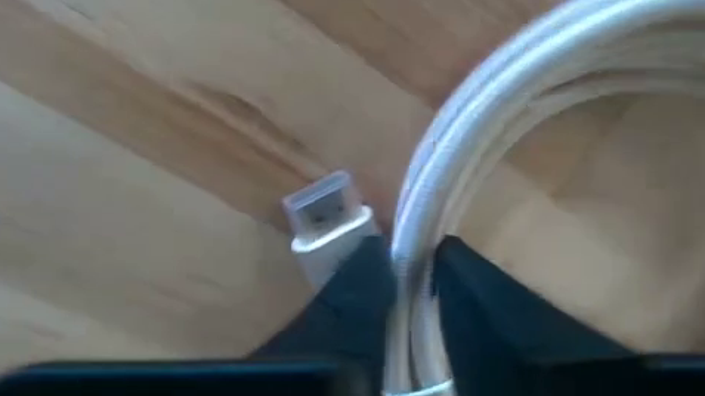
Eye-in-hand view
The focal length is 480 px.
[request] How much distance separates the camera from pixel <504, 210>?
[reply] It's roughly 11.4 cm from the lens.
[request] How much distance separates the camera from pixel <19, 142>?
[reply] It's roughly 8.9 cm from the lens.
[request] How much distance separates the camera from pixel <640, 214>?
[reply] It's roughly 12.2 cm from the lens.
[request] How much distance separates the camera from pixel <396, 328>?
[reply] It's roughly 10.8 cm from the lens.
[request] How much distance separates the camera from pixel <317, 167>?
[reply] It's roughly 10.2 cm from the lens.
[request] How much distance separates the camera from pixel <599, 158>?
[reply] It's roughly 11.1 cm from the lens.
